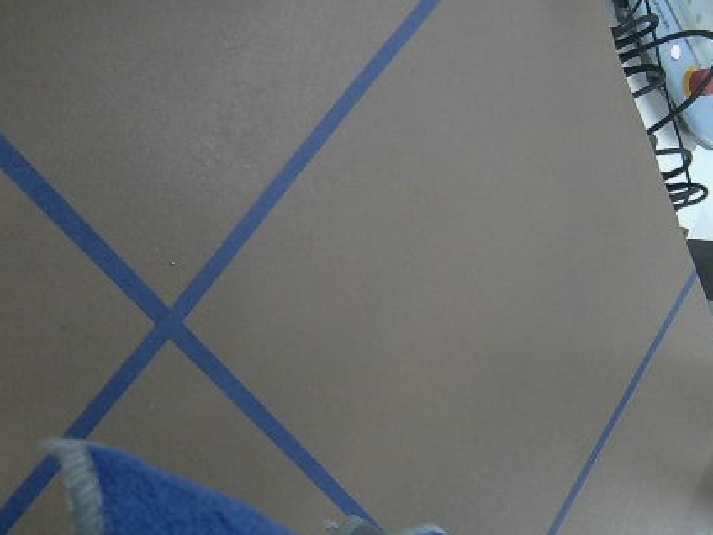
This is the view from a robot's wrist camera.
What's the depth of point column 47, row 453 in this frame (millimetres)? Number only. 337
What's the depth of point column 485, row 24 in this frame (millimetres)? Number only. 512
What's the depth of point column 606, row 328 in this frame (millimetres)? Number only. 659
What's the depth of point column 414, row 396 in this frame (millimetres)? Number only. 502
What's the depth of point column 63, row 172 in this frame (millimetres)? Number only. 331
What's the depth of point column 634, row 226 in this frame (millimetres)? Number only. 671
